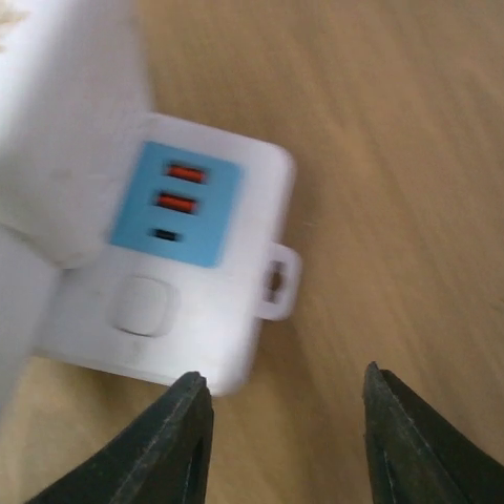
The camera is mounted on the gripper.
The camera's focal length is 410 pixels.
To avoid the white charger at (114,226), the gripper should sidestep right.
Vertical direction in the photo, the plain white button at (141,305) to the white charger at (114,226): up.
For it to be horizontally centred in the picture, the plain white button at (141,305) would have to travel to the right.
